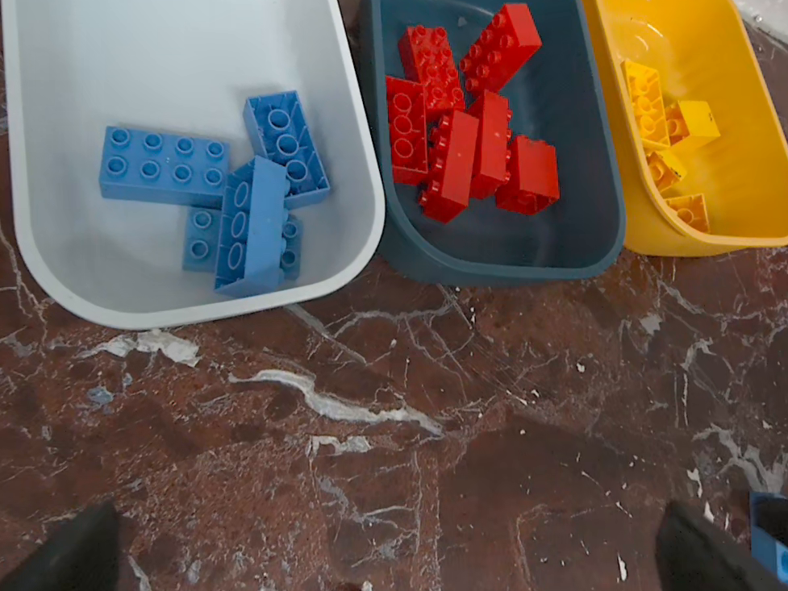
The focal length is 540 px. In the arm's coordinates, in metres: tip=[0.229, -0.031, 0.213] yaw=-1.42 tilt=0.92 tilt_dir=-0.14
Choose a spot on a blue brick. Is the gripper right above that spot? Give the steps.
Blue brick: at (173, 169)
Going straight down, the gripper lands at: (235, 498)
Offset right in the picture ≈ -0.050 m
Offset up in the picture ≈ 0.150 m
Picture right, in the arm's axes = (cos(yaw), sin(yaw)) = (cos(-1.42), sin(-1.42)) = (0.150, -0.989)
Picture up, in the arm's axes = (-sin(yaw), cos(yaw)) = (0.989, 0.150)
Move = offset right × picture right + offset up × picture up = -0.050 × (0.150, -0.989) + 0.150 × (0.989, 0.150) = (0.141, 0.072) m
New position = tip + move = (0.229, -0.031) + (0.141, 0.072) = (0.370, 0.041) m
Distance to move = √(0.141² + 0.072²) = 0.158 m
Lined up (within 0.02 m)? 0.158 ≥ 0.02, so no
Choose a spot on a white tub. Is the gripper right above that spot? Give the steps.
White tub: at (173, 11)
Going straight down, the gripper lands at: (235, 498)
Offset right in the picture ≈ -0.065 m
Offset up in the picture ≈ 0.264 m
Picture right, in the arm's axes = (cos(yaw), sin(yaw)) = (cos(-1.42), sin(-1.42)) = (0.150, -0.989)
Picture up, in the arm's axes = (-sin(yaw), cos(yaw)) = (0.989, 0.150)
Move = offset right × picture right + offset up × picture up = -0.065 × (0.150, -0.989) + 0.264 × (0.989, 0.150) = (0.251, 0.104) m
New position = tip + move = (0.229, -0.031) + (0.251, 0.104) = (0.480, 0.073) m
Distance to move = √(0.251² + 0.104²) = 0.272 m
Lined up (within 0.02 m)? 0.272 ≥ 0.02, so no
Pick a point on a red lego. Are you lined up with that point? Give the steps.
Red lego: at (447, 196)
Going straight down, the gripper lands at: (235, 498)
Offset right in the picture ≈ 0.109 m
Offset up in the picture ≈ 0.157 m
Picture right, in the arm's axes = (cos(yaw), sin(yaw)) = (cos(-1.42), sin(-1.42)) = (0.150, -0.989)
Picture up, in the arm's axes = (-sin(yaw), cos(yaw)) = (0.989, 0.150)
Move = offset right × picture right + offset up × picture up = 0.109 × (0.150, -0.989) + 0.157 × (0.989, 0.150) = (0.172, -0.084) m
New position = tip + move = (0.229, -0.031) + (0.172, -0.084) = (0.401, -0.115) m
Distance to move = √(0.172² + (-0.084)²) = 0.191 m
Lined up (within 0.02 m)? 0.191 ≥ 0.02, so no
